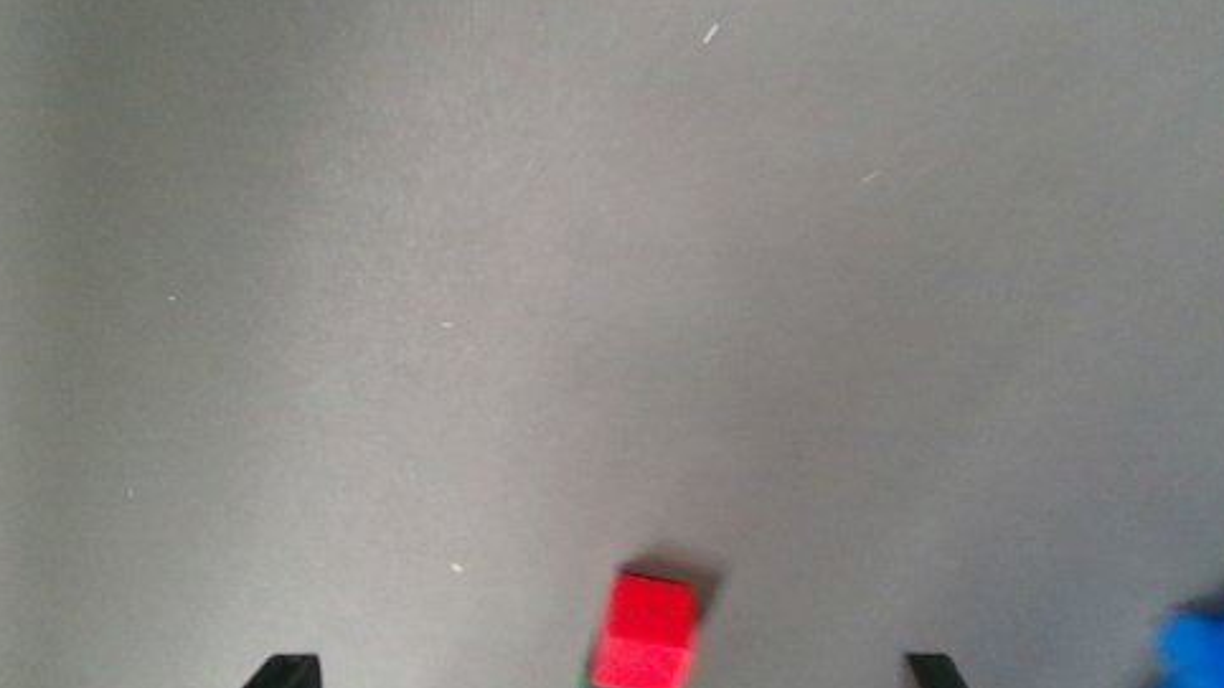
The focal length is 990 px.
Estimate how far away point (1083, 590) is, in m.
0.403
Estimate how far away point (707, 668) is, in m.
0.450
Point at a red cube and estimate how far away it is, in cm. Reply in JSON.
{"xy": [646, 633], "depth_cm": 39.7}
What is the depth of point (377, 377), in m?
0.379
